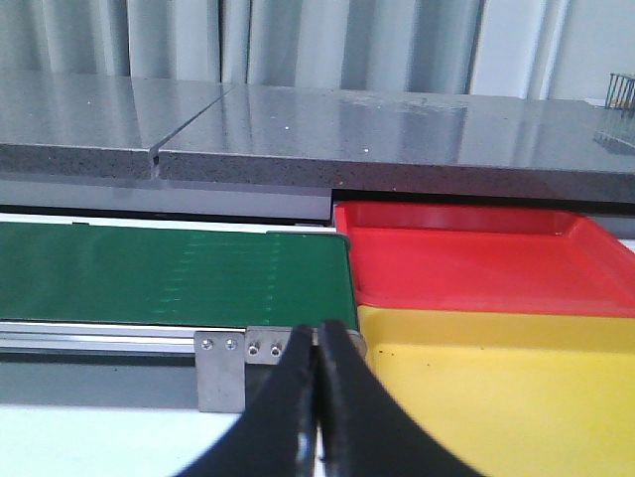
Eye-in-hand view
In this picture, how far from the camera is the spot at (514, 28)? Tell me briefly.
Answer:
About 111.7 centimetres.
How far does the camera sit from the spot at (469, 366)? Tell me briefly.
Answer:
Somewhere near 39.9 centimetres.
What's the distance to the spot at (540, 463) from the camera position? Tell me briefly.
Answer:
It's 31.5 centimetres away.
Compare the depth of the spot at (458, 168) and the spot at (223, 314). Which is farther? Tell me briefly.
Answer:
The spot at (458, 168) is deeper.
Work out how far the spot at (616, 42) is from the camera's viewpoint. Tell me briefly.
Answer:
It's roughly 110.5 centimetres from the lens.
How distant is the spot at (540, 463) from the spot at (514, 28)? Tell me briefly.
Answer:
About 104.8 centimetres, straight-line.
